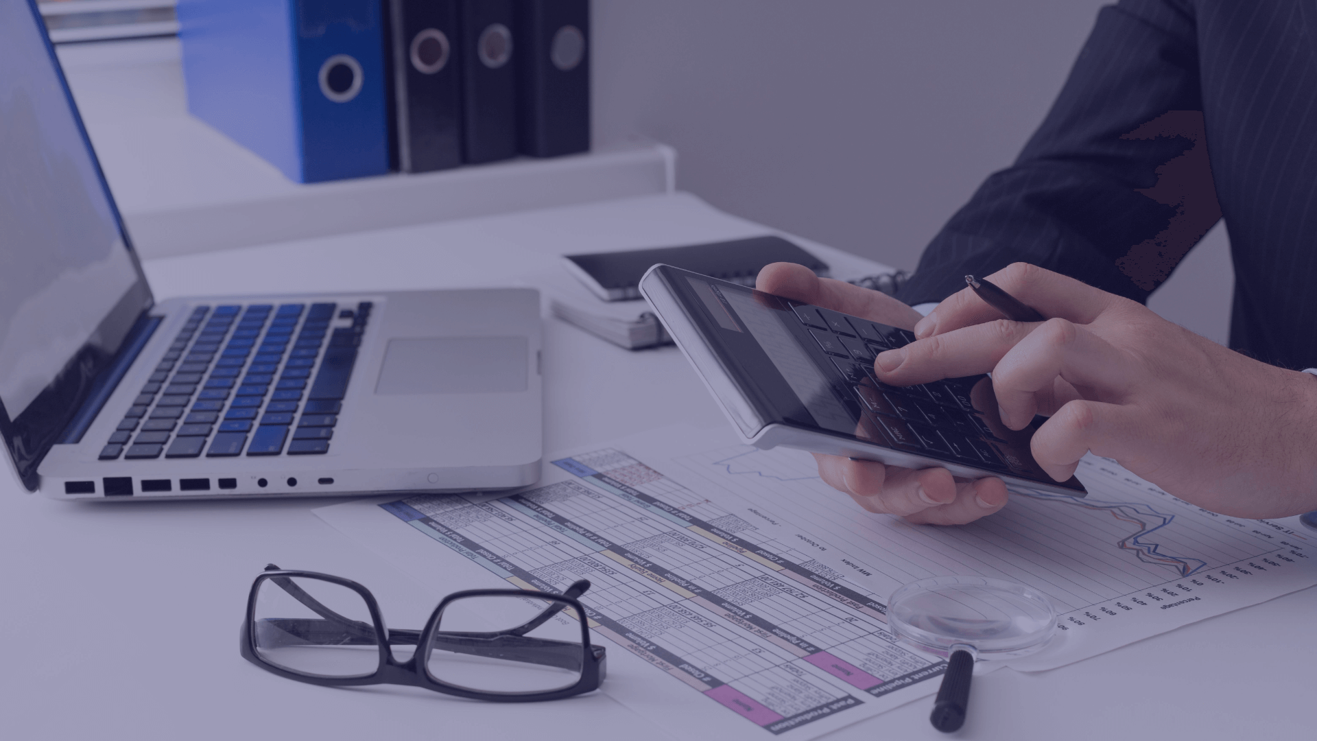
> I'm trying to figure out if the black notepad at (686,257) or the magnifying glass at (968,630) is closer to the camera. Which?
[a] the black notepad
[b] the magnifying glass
b
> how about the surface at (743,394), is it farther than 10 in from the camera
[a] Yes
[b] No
a
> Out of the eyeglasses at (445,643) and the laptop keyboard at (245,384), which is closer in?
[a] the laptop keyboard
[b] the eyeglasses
b
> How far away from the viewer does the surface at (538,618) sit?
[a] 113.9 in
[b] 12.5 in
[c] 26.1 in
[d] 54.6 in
c
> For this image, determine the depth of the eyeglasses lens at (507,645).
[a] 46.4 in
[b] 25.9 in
b
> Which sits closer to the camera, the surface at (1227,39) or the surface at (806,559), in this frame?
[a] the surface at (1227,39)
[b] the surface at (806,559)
b
